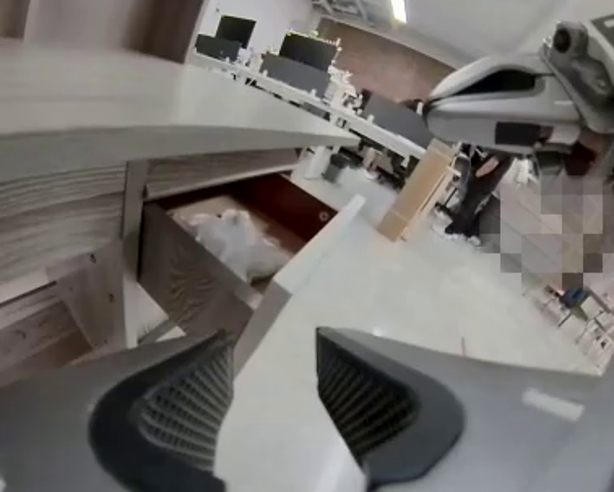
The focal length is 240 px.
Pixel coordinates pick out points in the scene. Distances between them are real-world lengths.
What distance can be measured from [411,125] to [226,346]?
227.3cm

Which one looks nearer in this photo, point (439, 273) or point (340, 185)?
point (439, 273)

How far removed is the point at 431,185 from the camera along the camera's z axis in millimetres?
1777

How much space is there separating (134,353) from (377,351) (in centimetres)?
7.8

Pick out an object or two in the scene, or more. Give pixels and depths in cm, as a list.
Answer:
- drawer (239, 237): 21.2 cm

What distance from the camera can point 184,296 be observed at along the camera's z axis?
14.0 centimetres

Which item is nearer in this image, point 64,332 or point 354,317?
point 64,332

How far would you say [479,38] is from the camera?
256.7 centimetres

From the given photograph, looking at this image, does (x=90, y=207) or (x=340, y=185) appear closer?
(x=90, y=207)

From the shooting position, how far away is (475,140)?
14.2cm

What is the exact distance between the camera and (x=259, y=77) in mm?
2120

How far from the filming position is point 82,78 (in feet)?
0.209

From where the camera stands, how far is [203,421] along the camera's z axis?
0.075 m

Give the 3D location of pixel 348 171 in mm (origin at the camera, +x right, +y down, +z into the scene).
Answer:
(620, -1081, 3461)

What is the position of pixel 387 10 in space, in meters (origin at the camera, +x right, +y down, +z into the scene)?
(1.503, -3.901, 2.980)

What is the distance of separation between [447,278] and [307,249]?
222.6cm

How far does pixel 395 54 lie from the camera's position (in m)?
3.668

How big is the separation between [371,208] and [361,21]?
4116mm
